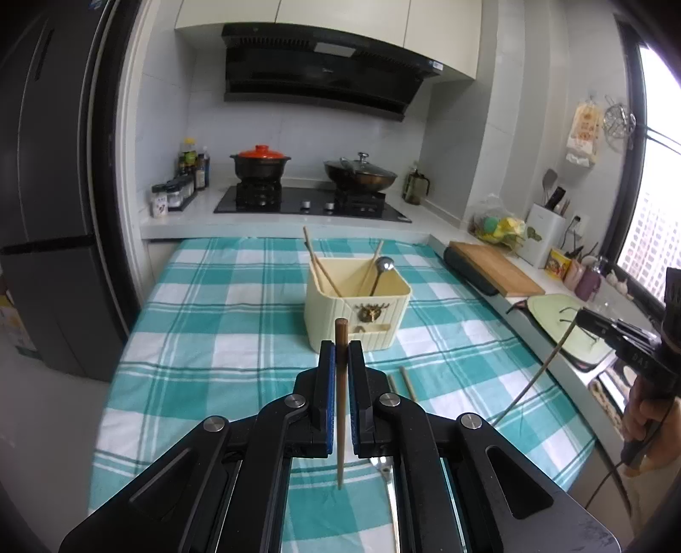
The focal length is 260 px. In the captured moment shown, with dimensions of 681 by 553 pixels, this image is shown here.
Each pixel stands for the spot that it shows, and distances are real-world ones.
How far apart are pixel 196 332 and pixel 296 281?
0.887 ft

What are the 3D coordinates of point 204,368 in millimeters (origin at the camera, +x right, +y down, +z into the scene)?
(-214, 139, 367)

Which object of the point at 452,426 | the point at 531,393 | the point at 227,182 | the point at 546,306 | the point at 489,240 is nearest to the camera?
the point at 452,426

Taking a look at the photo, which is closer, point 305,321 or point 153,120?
point 305,321

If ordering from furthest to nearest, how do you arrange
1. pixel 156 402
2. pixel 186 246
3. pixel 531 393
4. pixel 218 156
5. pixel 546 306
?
1. pixel 218 156
2. pixel 186 246
3. pixel 546 306
4. pixel 531 393
5. pixel 156 402

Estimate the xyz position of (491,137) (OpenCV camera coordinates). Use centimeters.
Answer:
(64.5, -61.1, 85.1)

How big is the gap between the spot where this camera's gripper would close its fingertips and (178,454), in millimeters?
94

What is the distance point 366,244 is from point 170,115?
3.065 feet

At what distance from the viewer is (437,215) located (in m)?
1.206

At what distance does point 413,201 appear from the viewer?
1328mm

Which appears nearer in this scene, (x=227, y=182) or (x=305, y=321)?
(x=305, y=321)

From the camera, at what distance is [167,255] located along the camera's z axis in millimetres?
739

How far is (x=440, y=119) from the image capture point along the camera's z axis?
110.1 centimetres

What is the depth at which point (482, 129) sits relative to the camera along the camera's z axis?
0.848m

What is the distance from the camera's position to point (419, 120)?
3.979 feet

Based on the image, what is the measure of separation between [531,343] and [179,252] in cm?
95.7

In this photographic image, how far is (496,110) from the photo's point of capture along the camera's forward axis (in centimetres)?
78.3

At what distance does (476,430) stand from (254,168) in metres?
1.010

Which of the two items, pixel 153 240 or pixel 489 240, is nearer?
pixel 153 240

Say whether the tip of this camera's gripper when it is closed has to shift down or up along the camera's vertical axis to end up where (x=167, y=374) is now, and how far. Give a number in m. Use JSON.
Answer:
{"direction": "down", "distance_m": 0.113}

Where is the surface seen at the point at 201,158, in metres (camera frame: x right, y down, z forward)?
(-0.623, -0.557, 0.981)

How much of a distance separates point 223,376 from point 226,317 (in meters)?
0.145

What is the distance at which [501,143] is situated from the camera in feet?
2.856

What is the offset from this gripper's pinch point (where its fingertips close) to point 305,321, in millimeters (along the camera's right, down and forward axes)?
(-64, 43, 374)

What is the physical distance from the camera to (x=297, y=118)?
1.094 metres

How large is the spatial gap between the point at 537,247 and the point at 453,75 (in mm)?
862

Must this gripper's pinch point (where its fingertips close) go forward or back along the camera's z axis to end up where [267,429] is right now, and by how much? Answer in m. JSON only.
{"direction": "back", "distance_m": 0.072}
